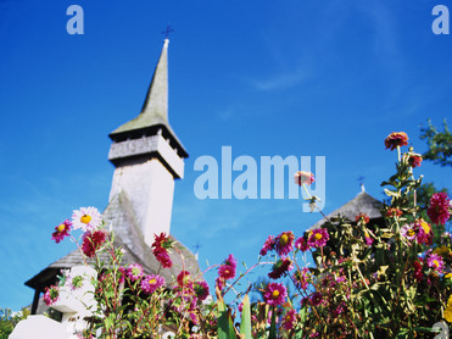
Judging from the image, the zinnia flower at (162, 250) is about 0.2 ft long.
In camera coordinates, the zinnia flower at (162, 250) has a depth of 4.2 ft.
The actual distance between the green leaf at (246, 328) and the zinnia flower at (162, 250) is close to 0.8 ft.
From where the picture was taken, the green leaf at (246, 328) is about 3.8 ft away.
